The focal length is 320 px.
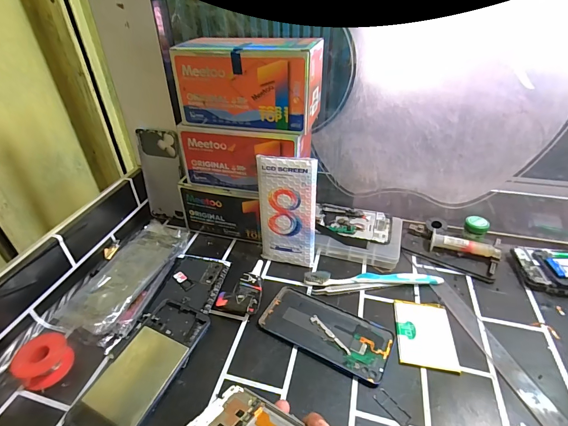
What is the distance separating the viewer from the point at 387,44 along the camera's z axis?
0.43m

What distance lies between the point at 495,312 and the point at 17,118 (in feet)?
3.27

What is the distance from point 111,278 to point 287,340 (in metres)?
0.25

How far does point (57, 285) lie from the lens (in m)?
0.42

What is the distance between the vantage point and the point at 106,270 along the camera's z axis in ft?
1.46

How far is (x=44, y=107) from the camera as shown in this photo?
793mm

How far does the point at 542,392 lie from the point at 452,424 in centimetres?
10.6

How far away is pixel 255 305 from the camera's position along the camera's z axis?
0.43 metres

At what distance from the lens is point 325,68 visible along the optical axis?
456mm

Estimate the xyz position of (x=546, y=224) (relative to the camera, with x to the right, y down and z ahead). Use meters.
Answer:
(0.402, 0.017, 0.524)

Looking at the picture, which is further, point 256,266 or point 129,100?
point 129,100

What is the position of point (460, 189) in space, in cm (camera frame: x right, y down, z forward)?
(26.1, -3.5, 49.8)

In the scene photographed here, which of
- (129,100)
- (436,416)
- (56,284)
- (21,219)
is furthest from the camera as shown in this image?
(21,219)

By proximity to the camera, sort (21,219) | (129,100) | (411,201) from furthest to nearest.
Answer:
(21,219) > (411,201) > (129,100)

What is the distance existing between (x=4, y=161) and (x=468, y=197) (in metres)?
0.92

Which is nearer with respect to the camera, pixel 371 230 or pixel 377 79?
pixel 377 79

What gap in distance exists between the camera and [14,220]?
69.0 centimetres

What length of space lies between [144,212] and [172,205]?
0.05m

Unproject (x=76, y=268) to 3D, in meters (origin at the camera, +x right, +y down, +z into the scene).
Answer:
(-0.298, 0.080, 0.450)

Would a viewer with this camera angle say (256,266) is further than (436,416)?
Yes

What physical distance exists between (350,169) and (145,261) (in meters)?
0.34

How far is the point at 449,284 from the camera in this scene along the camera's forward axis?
46.1 cm

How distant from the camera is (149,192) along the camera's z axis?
1.896ft
